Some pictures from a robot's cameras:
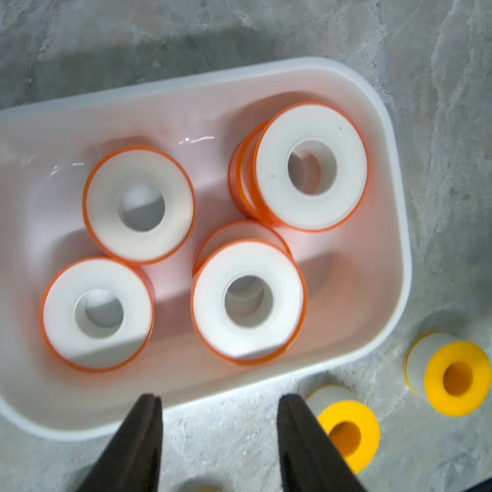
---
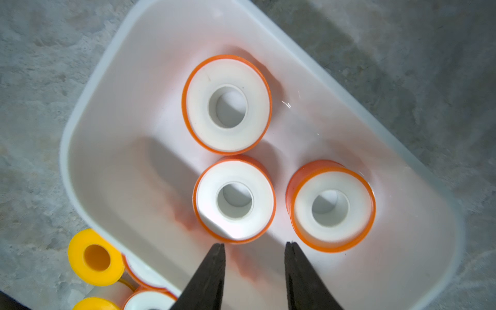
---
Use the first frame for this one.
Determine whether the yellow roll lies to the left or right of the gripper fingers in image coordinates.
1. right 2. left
1. right
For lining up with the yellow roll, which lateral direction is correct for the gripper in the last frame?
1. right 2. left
2. left
